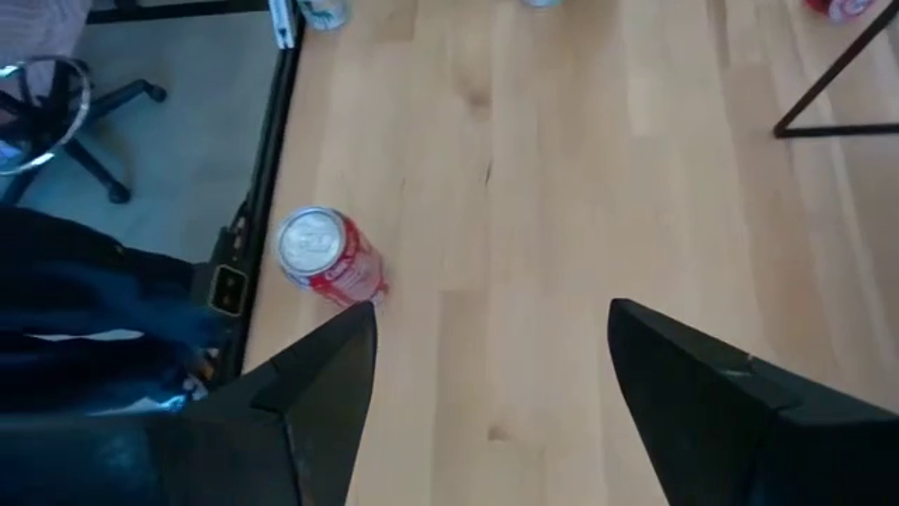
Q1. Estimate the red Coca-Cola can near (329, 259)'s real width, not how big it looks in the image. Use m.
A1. 0.06 m

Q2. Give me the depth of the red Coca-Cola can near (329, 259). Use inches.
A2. 13 in

